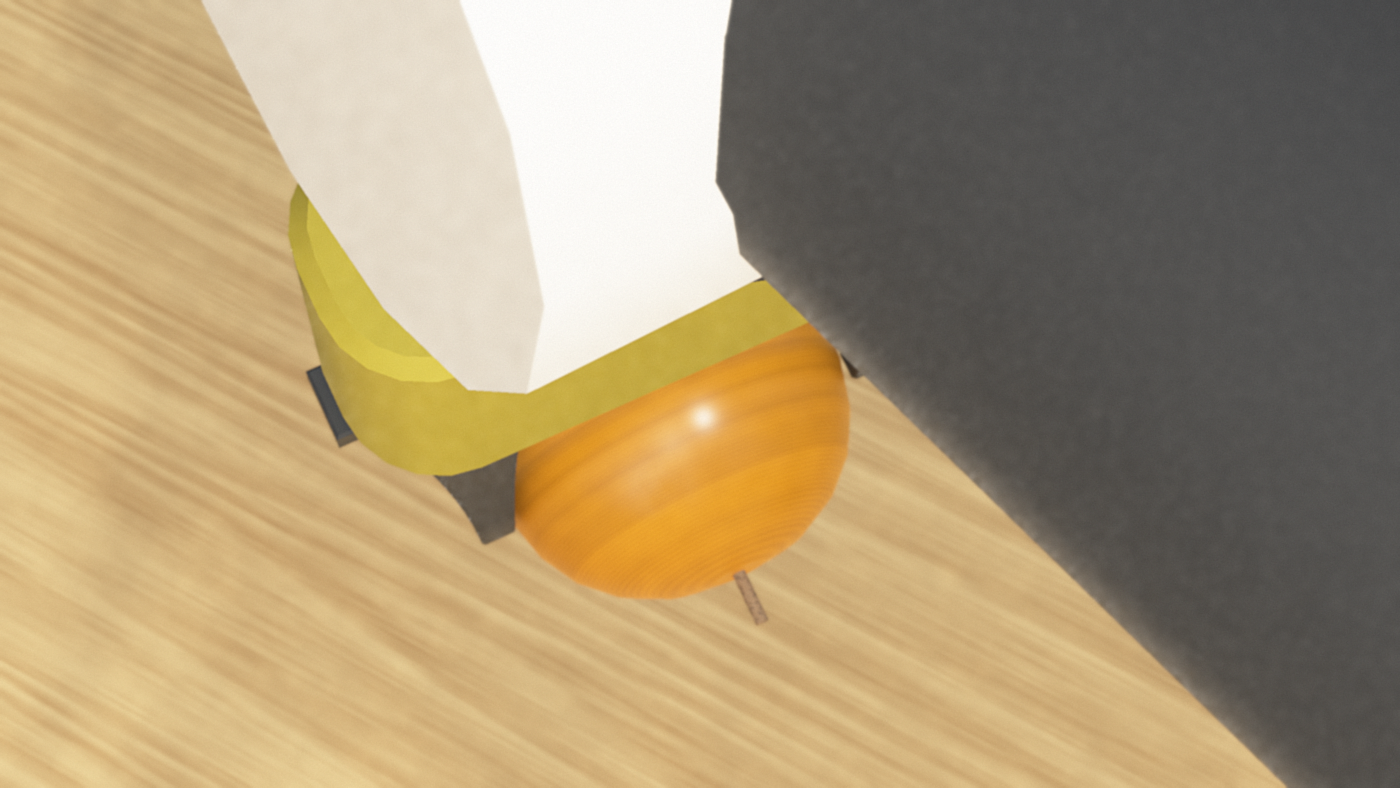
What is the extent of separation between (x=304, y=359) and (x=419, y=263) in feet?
1.648

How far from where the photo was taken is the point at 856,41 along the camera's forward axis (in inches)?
13.75

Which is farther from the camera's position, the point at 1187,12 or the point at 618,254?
the point at 618,254

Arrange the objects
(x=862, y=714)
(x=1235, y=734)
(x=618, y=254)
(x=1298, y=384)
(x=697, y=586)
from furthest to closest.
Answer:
1. (x=862, y=714)
2. (x=697, y=586)
3. (x=618, y=254)
4. (x=1235, y=734)
5. (x=1298, y=384)

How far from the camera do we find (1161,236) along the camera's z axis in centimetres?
32.6

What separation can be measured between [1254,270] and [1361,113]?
16 millimetres

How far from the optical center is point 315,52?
40.5 centimetres

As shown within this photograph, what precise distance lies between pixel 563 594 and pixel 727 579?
173mm

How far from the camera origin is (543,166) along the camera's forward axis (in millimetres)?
358

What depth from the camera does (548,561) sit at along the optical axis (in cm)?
70.0

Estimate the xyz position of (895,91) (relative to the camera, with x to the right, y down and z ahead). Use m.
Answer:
(0.018, -0.027, 0.346)

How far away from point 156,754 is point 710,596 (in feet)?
0.424

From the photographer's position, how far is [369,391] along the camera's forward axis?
52.5cm

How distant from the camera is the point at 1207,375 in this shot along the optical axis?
323 millimetres

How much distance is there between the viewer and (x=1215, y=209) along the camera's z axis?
1.060 ft

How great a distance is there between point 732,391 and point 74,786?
237 mm

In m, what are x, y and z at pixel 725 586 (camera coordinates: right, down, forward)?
(0.006, 0.044, 0.869)

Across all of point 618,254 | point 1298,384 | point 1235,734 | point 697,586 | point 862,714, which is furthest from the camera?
point 862,714

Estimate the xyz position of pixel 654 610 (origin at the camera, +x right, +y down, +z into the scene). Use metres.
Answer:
(-0.010, 0.049, 0.865)

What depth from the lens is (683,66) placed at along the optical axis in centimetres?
36.0

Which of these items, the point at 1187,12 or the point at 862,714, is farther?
the point at 862,714

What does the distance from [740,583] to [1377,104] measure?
384 millimetres

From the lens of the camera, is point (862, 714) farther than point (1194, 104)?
Yes
